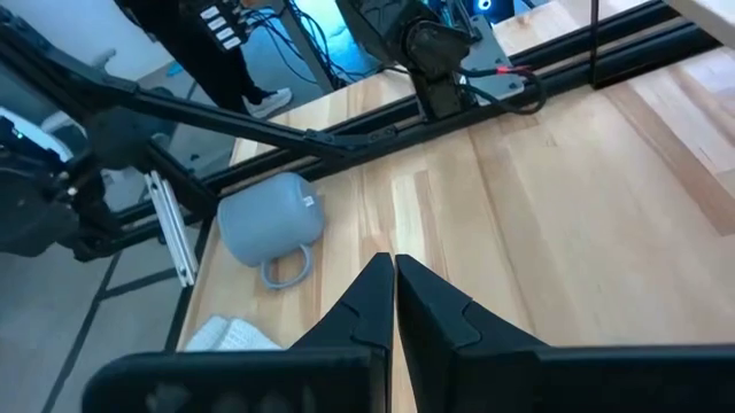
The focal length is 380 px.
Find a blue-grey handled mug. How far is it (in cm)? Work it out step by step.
Pixel: (269, 213)
Endpoints: (255, 185), (298, 281)
Apparent size = √((298 − 255)² + (281 − 185)²) = 105 px
True size ≈ 11.3 cm
Distance = focal length × true size / apparent size = 380 × 11.3 / 105 = 40.9 cm
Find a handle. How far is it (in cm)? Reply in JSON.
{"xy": [277, 286], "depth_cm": 40.7}
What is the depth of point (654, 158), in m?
0.320
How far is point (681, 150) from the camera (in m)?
0.314
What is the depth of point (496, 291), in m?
0.310
